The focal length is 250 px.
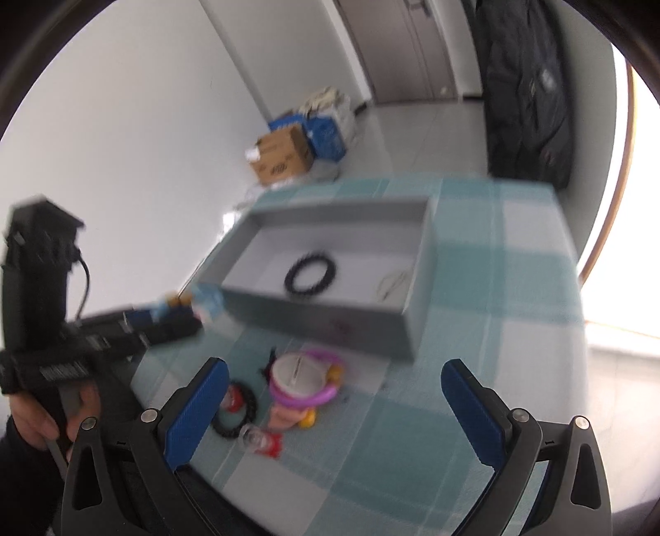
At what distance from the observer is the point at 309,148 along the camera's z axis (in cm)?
115.9

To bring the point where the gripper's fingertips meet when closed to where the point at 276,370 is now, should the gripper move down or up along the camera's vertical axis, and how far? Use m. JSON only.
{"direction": "down", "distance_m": 0.020}

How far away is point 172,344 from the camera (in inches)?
5.02

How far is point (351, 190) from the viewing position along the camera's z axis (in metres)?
0.328

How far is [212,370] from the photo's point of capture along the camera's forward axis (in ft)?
0.296

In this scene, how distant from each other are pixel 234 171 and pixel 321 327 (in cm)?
121.4

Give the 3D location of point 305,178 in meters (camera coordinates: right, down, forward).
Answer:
(-0.140, -0.506, 1.112)

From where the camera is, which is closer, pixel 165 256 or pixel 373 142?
pixel 165 256

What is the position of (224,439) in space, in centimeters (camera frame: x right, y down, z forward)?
(-9.0, 12.3, 16.4)

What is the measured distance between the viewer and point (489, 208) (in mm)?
222

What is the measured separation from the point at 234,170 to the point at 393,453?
51.21 inches

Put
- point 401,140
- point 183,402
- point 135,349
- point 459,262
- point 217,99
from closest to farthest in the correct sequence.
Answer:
point 183,402
point 135,349
point 459,262
point 217,99
point 401,140

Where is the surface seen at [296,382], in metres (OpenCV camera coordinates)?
(-0.026, 0.063, 0.158)

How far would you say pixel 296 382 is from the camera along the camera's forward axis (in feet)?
0.519

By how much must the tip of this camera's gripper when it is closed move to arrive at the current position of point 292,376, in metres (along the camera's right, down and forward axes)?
(-0.030, 0.023, 0.032)

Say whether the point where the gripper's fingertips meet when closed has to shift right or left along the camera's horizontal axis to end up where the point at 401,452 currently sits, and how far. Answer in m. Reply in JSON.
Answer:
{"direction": "right", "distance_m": 0.038}

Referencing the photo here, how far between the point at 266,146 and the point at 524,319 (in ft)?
3.963

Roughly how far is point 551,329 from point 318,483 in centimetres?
19.0

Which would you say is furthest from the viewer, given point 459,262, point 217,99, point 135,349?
point 217,99

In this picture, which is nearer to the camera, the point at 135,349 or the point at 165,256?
the point at 135,349

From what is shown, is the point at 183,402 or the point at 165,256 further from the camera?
the point at 165,256

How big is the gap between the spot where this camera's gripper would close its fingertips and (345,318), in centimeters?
2.5

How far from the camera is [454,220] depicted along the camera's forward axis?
23.0 centimetres

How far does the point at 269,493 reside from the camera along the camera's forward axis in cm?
12.8

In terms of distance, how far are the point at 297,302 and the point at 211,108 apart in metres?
1.249

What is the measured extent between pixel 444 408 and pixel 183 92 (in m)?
1.332

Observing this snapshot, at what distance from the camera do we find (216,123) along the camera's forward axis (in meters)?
0.932
